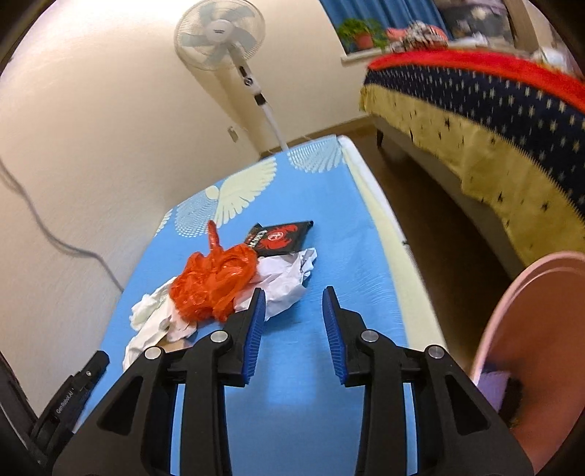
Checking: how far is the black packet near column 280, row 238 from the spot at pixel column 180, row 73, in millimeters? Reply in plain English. About 1030 mm apart.
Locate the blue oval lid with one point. I can't answer that: there isn't a blue oval lid in the photo.
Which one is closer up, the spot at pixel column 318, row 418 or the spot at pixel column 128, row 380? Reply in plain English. The spot at pixel column 128, row 380 is nearer the lens.
